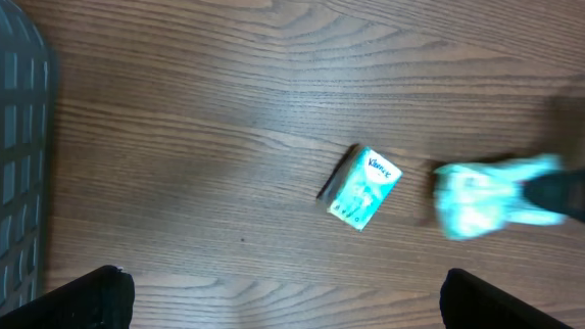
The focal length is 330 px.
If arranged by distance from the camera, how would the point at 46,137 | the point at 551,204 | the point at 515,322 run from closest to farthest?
the point at 515,322 < the point at 46,137 < the point at 551,204

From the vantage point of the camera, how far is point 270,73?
31.9 centimetres

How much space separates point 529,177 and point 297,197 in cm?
24.1

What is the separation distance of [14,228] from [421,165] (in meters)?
0.371

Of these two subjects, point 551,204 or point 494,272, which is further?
point 494,272

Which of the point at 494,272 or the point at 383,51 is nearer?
the point at 383,51

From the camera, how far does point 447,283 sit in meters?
0.094

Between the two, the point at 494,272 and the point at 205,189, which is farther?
the point at 494,272

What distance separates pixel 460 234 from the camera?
1.165ft

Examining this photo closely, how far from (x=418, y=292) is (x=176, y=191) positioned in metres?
0.302

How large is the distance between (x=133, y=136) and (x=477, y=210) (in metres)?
0.351

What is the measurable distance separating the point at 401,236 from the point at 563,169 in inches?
8.50

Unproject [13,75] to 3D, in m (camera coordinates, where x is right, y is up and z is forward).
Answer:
(-0.178, 0.057, 0.205)

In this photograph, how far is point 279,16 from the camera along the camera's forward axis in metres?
0.311

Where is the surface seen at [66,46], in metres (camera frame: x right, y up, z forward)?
(-0.198, 0.103, 0.283)

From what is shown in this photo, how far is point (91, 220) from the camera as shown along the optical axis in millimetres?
314

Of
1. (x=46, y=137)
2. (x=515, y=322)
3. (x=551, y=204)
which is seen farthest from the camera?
(x=551, y=204)

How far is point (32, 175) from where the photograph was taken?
257mm

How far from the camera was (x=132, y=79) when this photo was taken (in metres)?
0.297

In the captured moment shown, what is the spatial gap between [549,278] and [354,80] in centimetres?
36.6

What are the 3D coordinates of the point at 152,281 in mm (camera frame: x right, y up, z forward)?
(-144, -120, 336)

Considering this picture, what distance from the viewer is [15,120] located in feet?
0.698

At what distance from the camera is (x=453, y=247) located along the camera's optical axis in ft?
1.294
